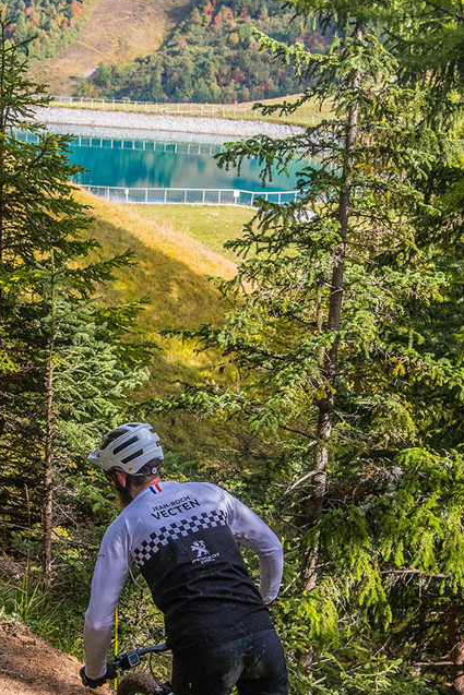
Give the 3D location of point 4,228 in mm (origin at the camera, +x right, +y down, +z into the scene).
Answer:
(-2681, -1400, 8993)

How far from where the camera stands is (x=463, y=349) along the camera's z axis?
8.66 meters

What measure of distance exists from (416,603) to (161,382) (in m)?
12.7

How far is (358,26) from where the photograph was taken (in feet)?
30.6

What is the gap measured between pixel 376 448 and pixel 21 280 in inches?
173

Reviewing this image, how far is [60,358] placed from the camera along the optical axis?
768 centimetres

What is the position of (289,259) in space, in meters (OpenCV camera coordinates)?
(0.68, -1.05, 9.42)

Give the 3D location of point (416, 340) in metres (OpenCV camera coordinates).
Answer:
(2.54, -0.08, 11.04)

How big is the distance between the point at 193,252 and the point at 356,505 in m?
22.5

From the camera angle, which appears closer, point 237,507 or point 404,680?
point 237,507

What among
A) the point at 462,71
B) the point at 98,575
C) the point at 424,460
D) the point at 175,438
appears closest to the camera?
the point at 98,575

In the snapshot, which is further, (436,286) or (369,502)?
(436,286)

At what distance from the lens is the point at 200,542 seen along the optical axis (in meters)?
3.38

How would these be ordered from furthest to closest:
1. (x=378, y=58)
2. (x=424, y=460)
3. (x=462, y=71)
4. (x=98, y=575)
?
(x=462, y=71) → (x=378, y=58) → (x=424, y=460) → (x=98, y=575)

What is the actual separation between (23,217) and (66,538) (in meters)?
3.65

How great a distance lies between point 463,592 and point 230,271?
21.3m

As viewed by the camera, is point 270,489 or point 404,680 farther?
point 270,489

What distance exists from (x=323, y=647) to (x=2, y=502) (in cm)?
412

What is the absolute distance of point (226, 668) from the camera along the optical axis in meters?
3.23

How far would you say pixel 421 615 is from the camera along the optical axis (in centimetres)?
950

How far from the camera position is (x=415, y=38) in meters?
11.6

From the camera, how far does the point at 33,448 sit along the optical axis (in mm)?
8653

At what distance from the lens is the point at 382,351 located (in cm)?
933
